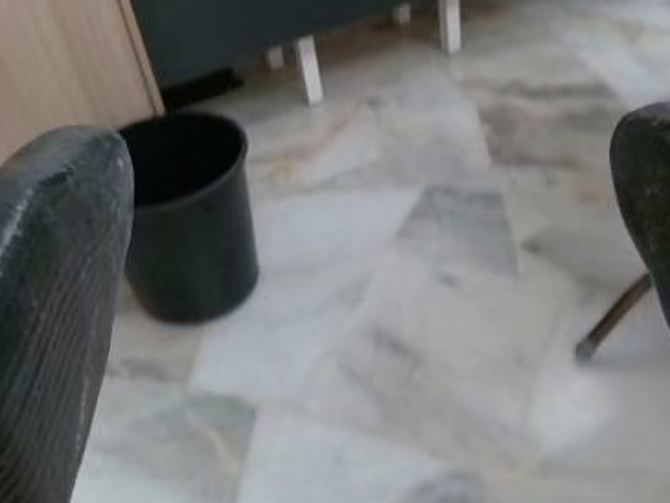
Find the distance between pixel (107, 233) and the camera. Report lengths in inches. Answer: about 3.3 in
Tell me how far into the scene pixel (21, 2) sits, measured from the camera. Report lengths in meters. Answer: about 1.192 m
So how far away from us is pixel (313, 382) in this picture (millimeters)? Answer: about 1165 mm
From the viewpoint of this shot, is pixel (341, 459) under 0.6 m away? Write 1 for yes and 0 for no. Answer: 0
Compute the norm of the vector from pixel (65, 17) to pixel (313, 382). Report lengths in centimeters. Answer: about 73.6 cm
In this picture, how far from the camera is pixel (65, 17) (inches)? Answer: about 48.6 in
